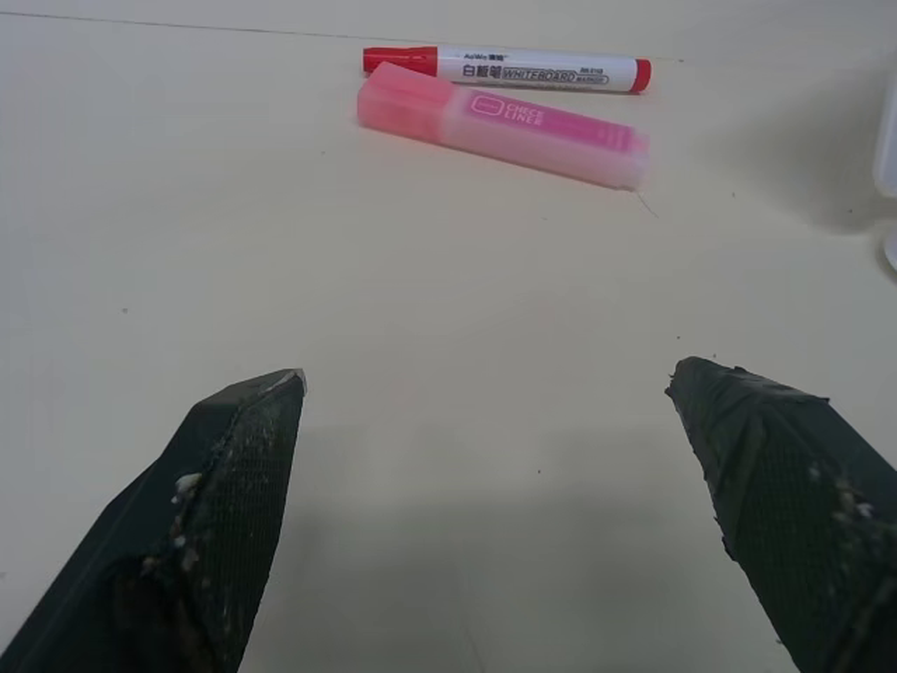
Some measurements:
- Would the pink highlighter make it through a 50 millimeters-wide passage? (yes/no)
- Yes
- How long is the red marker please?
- Around 118 millimeters, longest side.
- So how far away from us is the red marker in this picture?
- 224 millimeters.
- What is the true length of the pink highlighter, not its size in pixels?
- Around 104 millimeters, longest side.
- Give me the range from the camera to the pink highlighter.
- Roughly 196 millimeters from the viewpoint.
